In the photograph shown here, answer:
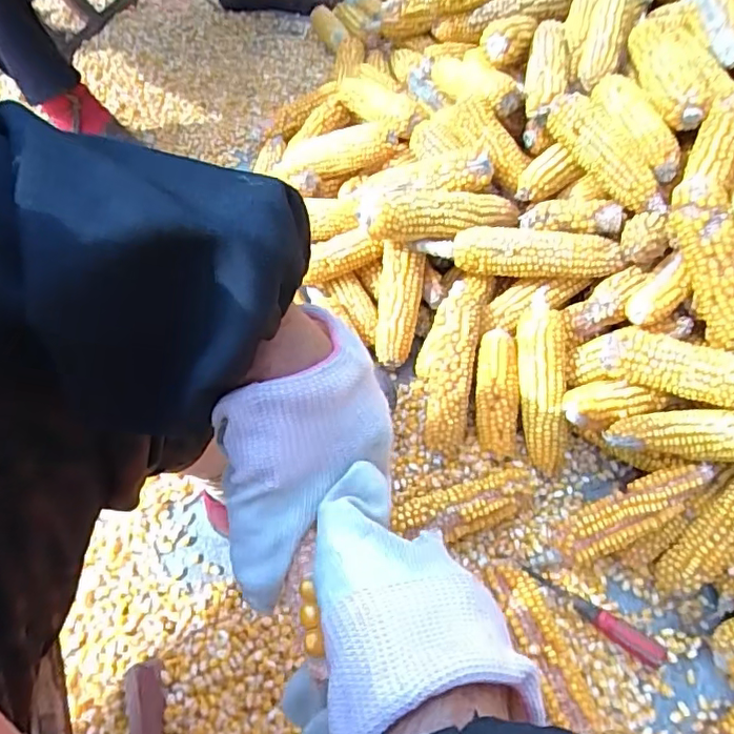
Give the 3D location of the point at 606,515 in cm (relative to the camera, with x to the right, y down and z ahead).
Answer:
(22.3, 13.9, 55.3)

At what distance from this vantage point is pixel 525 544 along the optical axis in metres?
0.592

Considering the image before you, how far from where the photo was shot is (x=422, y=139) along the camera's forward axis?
724 millimetres

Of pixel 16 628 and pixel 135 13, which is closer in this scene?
pixel 16 628

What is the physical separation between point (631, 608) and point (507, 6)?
0.769m

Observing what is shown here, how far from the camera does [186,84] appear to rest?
1.053 meters

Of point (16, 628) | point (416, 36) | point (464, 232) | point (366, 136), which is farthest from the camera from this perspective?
point (416, 36)

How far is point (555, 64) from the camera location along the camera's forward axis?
2.227ft

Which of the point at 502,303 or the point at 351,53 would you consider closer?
the point at 502,303

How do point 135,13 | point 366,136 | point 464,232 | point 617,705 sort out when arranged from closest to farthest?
point 617,705 → point 464,232 → point 366,136 → point 135,13

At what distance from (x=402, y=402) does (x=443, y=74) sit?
44.9cm

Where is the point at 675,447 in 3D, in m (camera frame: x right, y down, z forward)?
(0.286, 0.074, 0.548)

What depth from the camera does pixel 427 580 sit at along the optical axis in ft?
0.706

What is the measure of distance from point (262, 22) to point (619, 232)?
0.931 metres

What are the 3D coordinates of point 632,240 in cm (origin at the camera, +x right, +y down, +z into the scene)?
(26.6, -12.7, 59.2)

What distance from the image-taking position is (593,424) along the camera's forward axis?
57.6 cm

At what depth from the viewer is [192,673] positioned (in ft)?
1.753

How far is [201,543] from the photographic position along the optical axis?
0.618 meters

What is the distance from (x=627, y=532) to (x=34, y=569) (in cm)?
48.2

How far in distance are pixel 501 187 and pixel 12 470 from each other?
0.598 m

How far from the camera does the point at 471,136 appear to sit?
69.3 centimetres

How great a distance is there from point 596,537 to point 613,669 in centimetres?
11.3

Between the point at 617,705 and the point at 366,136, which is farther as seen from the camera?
the point at 366,136
